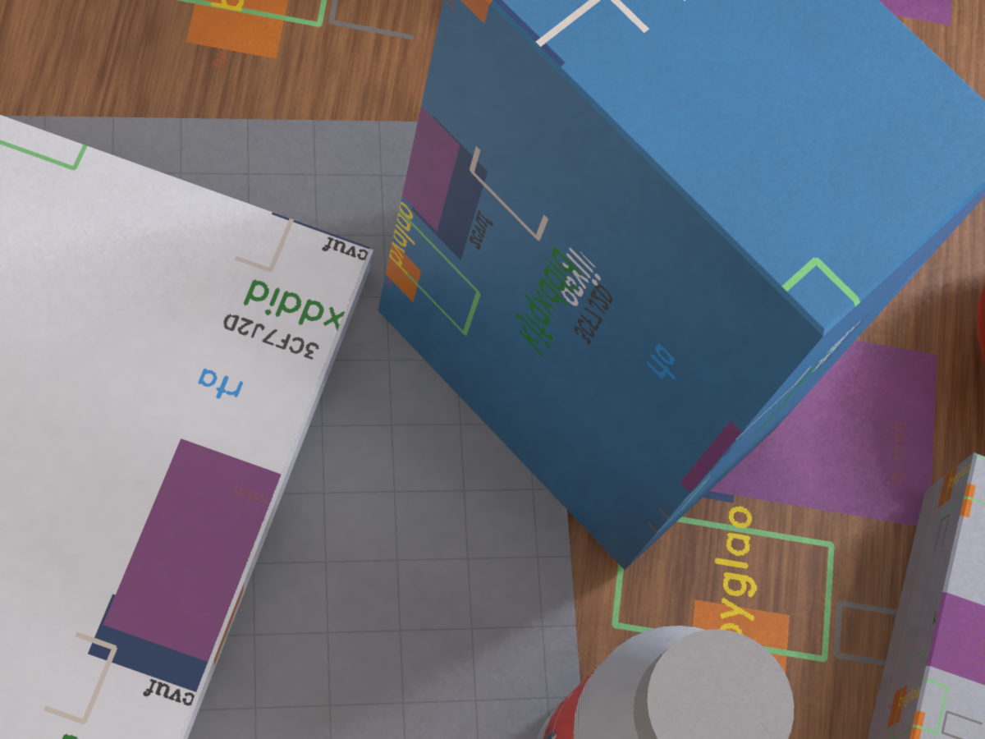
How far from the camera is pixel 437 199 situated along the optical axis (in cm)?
40.3

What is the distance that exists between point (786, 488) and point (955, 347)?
0.223 feet

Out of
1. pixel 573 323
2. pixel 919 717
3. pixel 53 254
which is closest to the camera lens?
pixel 573 323

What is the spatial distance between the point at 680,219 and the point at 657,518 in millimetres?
120

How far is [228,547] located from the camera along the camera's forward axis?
44.0 cm

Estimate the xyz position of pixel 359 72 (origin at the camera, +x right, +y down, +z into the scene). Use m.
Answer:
(-0.038, -0.085, 0.511)

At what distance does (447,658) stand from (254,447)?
0.073m

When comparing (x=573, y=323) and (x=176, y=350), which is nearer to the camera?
(x=573, y=323)

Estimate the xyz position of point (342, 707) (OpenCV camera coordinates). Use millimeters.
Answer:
(-37, 84, 445)

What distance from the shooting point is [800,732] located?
18.17 inches

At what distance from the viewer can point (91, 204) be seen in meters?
0.467

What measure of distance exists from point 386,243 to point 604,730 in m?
0.168

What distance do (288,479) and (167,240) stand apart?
2.74 inches

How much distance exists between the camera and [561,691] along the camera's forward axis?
1.490 ft

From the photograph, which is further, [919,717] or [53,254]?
[53,254]

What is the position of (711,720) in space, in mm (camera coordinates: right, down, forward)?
(43, 70, 355)

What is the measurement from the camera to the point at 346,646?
0.451 m

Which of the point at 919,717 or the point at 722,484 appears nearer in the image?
the point at 919,717

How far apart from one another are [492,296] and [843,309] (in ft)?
0.389

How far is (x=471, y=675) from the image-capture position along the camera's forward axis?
1.484 ft

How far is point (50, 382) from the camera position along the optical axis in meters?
0.449

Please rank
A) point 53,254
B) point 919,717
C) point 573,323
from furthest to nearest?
point 53,254 → point 919,717 → point 573,323

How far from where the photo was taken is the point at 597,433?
42.0cm
